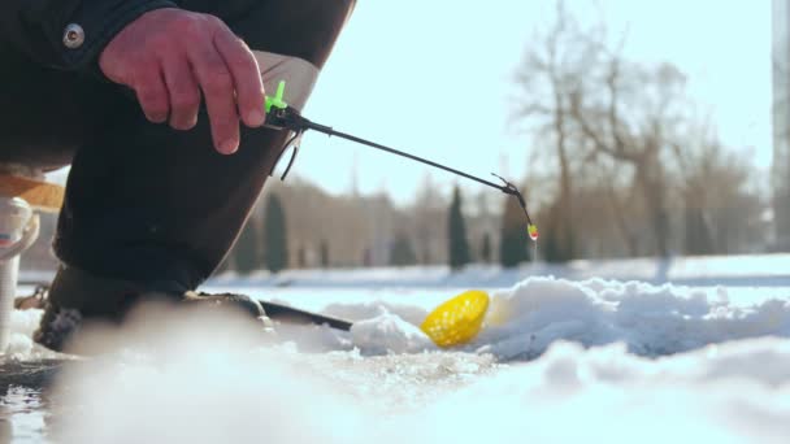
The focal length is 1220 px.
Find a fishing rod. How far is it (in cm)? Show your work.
Pixel: (304, 125)
Edge pixels: (265, 109), (525, 203)
Apparent span = sqrt((525 - 265)**2 + (203 - 109)**2) = 276 px
Physical span ~ 22.6 cm
Depth = focal length * physical span / apparent span = 1220 * 22.6 / 276 = 99.9 cm
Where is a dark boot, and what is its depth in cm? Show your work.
Pixel: (117, 303)
Edge pixels: (44, 305), (255, 300)
Apparent span = sqrt((255 - 44)**2 + (305 - 300)**2) = 211 px
Physical span ~ 20.6 cm
Depth = focal length * physical span / apparent span = 1220 * 20.6 / 211 = 119.1 cm
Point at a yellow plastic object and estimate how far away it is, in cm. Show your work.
Pixel: (456, 318)
Edge pixels: (430, 338), (487, 297)
Apparent span = sqrt((487 - 430)**2 + (338 - 297)**2) = 70 px
Physical span ~ 7.7 cm
Depth = focal length * physical span / apparent span = 1220 * 7.7 / 70 = 134.2 cm
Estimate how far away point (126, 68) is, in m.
0.932
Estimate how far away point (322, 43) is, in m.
1.239
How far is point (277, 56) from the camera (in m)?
1.197
